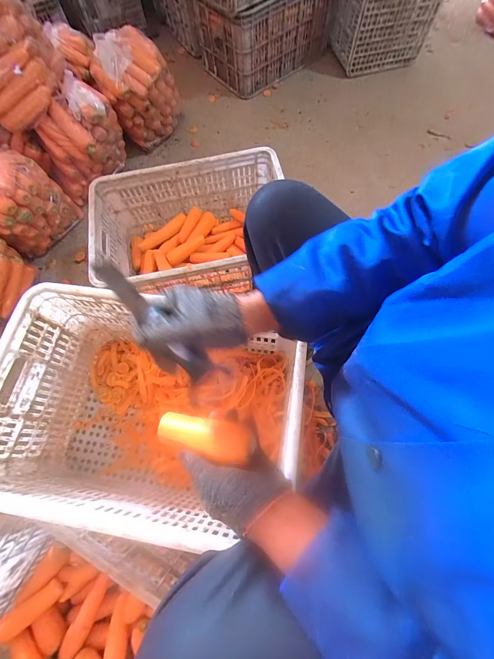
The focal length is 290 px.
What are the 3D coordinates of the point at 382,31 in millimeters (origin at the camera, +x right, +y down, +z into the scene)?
(586, -1287, 1252)

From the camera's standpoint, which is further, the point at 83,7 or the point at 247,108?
the point at 83,7

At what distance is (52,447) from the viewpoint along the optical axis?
0.748 m

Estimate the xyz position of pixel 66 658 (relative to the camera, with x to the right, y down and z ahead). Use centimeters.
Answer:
(-37.1, 67.5, 59.5)

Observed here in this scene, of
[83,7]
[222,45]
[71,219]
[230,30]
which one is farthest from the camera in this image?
[83,7]

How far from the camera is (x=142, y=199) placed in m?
0.907

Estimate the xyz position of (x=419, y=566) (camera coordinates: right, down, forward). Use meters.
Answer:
(0.121, 0.166, 0.203)

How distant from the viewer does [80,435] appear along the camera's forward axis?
819 mm

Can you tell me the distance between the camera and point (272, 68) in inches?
53.79

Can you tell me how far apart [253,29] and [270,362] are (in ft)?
4.703

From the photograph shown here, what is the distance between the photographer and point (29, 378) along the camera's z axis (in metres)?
0.659

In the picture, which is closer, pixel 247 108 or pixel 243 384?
pixel 243 384

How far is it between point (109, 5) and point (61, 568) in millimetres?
2473

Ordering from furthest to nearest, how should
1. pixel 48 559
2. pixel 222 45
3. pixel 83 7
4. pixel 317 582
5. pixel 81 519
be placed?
pixel 83 7 > pixel 222 45 > pixel 48 559 > pixel 81 519 > pixel 317 582

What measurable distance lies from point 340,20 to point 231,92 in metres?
0.586

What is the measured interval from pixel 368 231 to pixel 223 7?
4.881 ft

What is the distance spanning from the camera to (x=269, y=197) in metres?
0.435

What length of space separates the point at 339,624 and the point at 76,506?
46.7cm

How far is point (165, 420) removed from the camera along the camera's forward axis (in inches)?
14.81

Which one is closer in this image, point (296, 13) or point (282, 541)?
point (282, 541)

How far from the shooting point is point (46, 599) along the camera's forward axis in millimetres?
628

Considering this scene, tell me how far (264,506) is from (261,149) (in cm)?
86.3

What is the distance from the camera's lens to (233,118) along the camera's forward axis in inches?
51.30
